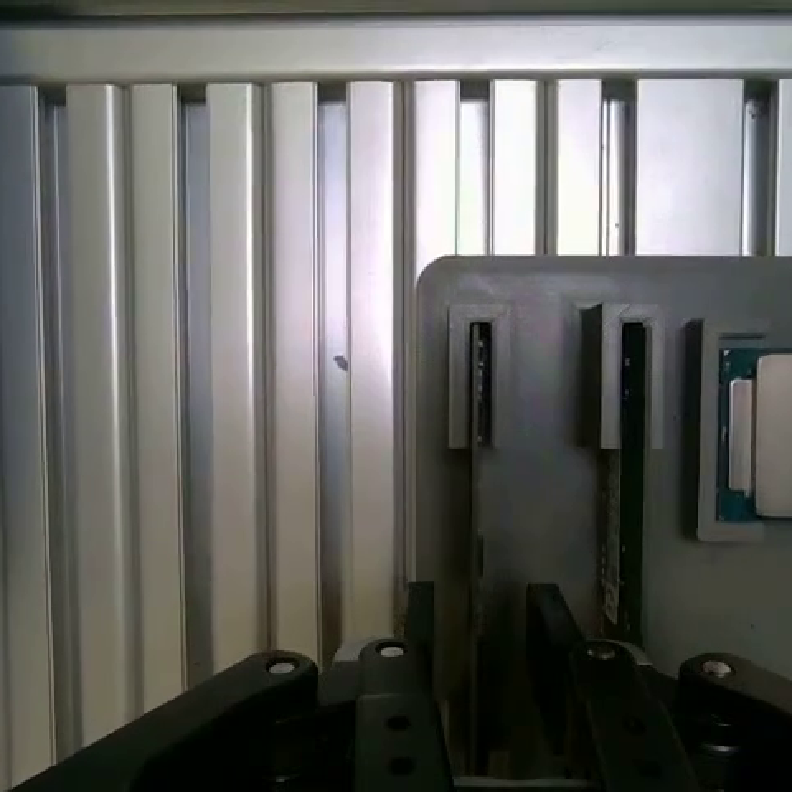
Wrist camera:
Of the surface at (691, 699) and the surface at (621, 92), the surface at (621, 92) is lower.
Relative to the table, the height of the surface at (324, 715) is 9.4 centimetres.
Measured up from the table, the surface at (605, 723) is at 10.4 centimetres.
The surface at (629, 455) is 3.0 centimetres above the table.
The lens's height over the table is 18.6 centimetres.
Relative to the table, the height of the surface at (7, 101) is 0.0 centimetres.
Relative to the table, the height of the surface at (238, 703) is 10.1 centimetres.
